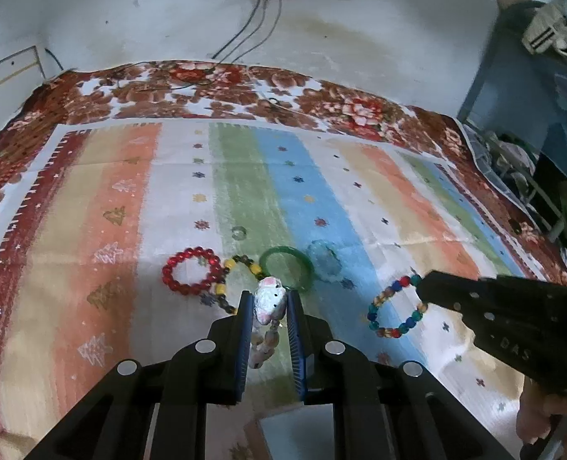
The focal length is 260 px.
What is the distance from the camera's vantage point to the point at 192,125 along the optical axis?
0.557m

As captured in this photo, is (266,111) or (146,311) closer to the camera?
(146,311)

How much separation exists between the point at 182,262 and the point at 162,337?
0.103 meters

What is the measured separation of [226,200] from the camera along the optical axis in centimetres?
40.4

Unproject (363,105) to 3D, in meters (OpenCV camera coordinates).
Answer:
(0.320, -0.489, 0.886)

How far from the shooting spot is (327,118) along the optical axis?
0.820m

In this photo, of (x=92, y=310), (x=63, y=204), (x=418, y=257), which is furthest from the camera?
(x=418, y=257)

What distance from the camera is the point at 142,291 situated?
0.257 metres

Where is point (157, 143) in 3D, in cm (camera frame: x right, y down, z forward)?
(-26.3, -18.7, 47.4)

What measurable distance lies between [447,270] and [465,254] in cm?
11.8

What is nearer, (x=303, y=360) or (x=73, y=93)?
(x=303, y=360)

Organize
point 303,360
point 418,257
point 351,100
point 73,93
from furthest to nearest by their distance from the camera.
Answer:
1. point 351,100
2. point 73,93
3. point 418,257
4. point 303,360

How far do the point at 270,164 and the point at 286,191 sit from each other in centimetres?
8.8

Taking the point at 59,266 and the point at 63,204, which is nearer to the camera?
the point at 59,266

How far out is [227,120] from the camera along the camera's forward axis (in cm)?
61.5

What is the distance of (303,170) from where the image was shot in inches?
20.75

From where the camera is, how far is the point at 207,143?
51.5cm

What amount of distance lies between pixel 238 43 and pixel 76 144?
71.0cm

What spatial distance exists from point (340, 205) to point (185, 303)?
32.7cm

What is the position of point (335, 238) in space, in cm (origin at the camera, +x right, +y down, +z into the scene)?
(8.3, 1.3, 40.7)

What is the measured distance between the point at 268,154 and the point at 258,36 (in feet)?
2.091

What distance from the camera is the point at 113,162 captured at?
399 mm

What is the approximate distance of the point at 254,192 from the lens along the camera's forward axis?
0.437m
